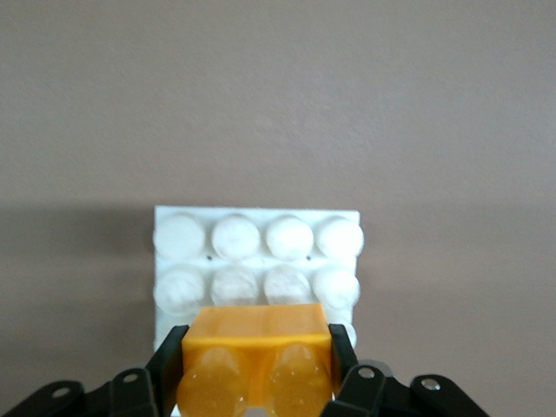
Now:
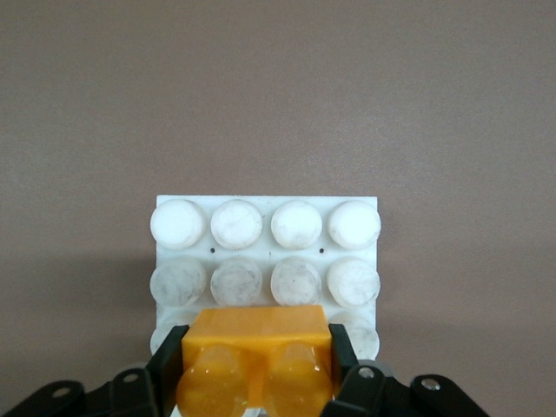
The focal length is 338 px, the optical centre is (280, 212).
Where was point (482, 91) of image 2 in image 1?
[454, 116]
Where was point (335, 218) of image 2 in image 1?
[324, 233]
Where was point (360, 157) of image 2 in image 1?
[347, 173]
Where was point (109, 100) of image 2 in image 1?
[101, 108]
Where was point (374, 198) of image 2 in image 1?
[357, 213]
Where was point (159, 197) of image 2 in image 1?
[158, 208]
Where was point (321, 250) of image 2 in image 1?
[309, 258]
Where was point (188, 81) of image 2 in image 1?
[183, 92]
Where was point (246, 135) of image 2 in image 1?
[241, 150]
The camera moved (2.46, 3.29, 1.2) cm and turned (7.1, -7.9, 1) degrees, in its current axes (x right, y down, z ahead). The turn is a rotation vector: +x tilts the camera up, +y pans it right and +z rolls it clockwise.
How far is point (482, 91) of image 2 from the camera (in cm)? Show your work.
In image 1: (454, 116)
Lens distortion: small
With the camera's turn undone = (454, 116) rotated by (-7.1, 7.9, -1) degrees = (510, 150)
Parallax in y = 150 − 91 = 59 px
Pixels from centre = 150 − 212 = -62 px
Depth = (focal length × move down − pixels from centre × move ahead) / parallax = (338 × 3.29 − (-62) × 1.2) / 59 = (1112.02 − (-74.4)) / 59 = 1186.42 / 59 = 20.1 cm
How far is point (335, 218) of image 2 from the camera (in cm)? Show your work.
In image 1: (324, 233)
Lens distortion: small
With the camera's turn undone = (324, 233) rotated by (-7.1, 7.9, -1) degrees = (374, 276)
Parallax in y = 276 − 218 = 58 px
Pixels from centre = 276 − 212 = 64 px
Depth = (focal length × move down − pixels from centre × move ahead) / parallax = (338 × 3.29 − 64 × 1.2) / 58 = (1112.02 − 76.8) / 58 = 1035.22 / 58 = 17.8 cm
